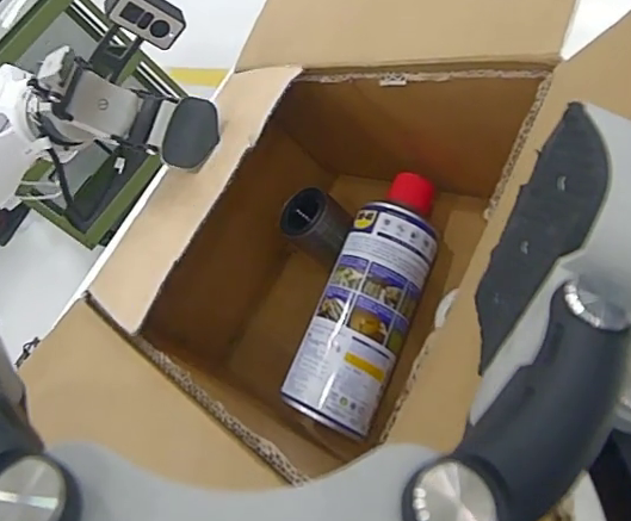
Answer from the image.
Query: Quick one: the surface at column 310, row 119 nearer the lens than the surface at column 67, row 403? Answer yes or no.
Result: no
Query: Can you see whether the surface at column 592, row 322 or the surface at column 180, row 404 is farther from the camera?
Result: the surface at column 180, row 404
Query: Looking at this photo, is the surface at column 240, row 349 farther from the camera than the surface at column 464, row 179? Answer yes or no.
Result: yes
